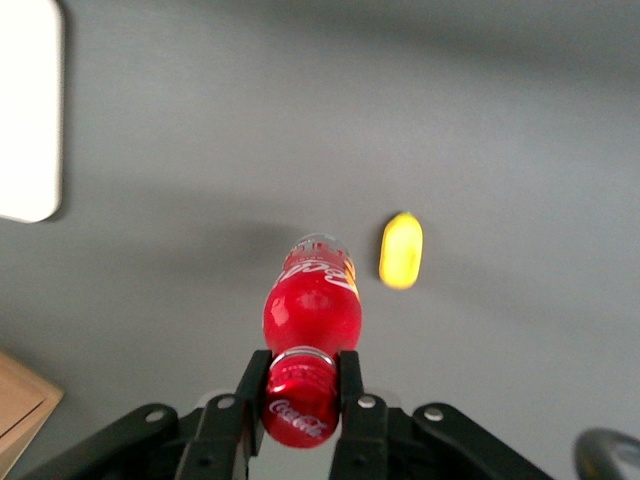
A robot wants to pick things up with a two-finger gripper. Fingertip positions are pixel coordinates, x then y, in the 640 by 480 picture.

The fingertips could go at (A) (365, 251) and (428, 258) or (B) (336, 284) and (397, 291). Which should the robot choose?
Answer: A

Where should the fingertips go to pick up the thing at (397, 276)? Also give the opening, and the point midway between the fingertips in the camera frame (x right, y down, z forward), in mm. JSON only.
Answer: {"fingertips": [[370, 245], [425, 250]], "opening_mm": 64, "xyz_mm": [86, 8, 449]}

